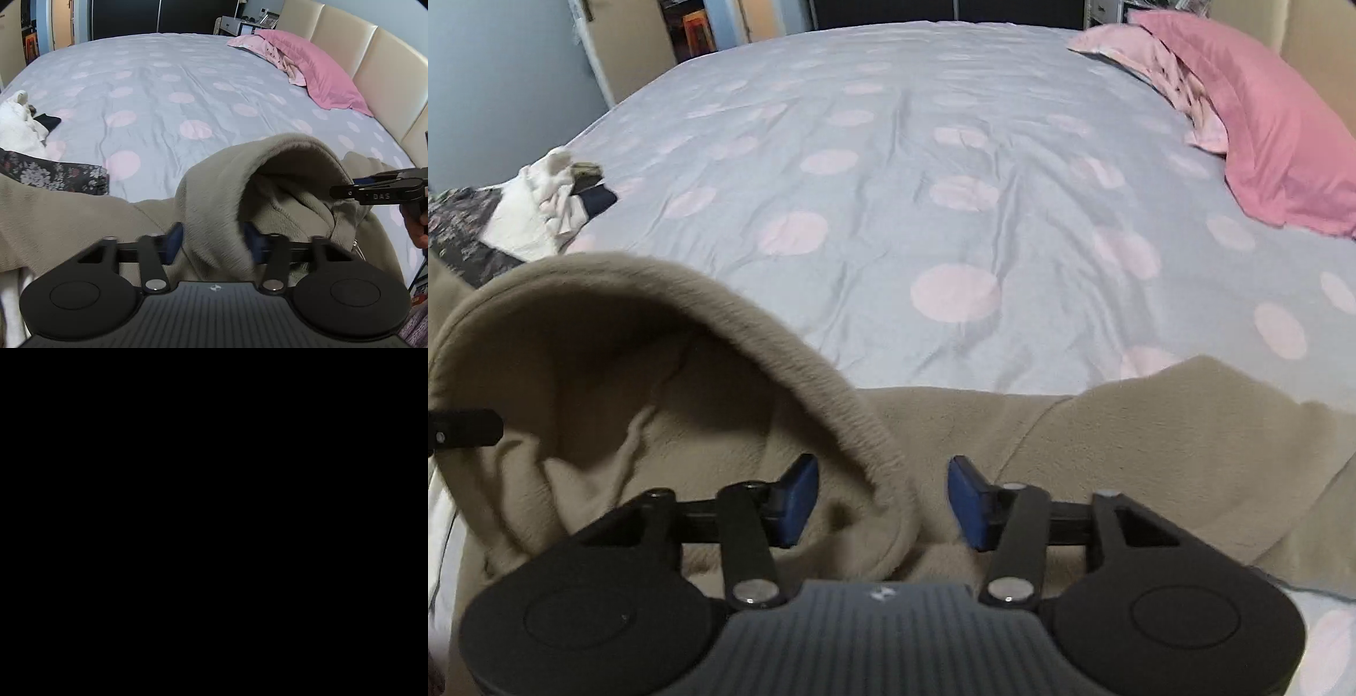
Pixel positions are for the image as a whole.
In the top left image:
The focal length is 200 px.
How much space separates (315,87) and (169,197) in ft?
2.584

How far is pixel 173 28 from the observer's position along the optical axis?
1.788 meters

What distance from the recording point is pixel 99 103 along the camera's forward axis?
1.426 feet

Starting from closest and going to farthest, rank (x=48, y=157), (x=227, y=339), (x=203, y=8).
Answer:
1. (x=227, y=339)
2. (x=48, y=157)
3. (x=203, y=8)

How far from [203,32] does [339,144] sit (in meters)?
2.208

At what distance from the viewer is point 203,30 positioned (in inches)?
74.91

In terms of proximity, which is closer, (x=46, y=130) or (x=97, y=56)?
(x=46, y=130)

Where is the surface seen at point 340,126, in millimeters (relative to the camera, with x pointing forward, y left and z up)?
(616, -464, 189)

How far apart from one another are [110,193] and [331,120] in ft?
2.400

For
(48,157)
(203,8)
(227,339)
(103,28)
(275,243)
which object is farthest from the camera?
(203,8)

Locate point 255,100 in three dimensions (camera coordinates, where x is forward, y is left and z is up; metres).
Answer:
(0.585, -0.128, 0.242)

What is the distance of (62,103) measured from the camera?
0.424 meters

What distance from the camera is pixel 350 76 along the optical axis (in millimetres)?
892

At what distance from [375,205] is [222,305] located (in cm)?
54.2

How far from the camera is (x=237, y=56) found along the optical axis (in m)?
0.903

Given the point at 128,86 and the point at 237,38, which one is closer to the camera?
the point at 128,86

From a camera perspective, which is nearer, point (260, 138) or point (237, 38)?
point (260, 138)

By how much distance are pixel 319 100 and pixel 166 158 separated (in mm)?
704

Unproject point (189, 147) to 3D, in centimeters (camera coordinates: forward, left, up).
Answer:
(37.5, 4.9, 5.7)

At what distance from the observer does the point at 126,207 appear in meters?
0.209

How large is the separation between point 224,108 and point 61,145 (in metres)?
0.413

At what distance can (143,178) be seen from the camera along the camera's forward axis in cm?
30.7

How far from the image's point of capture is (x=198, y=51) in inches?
33.62
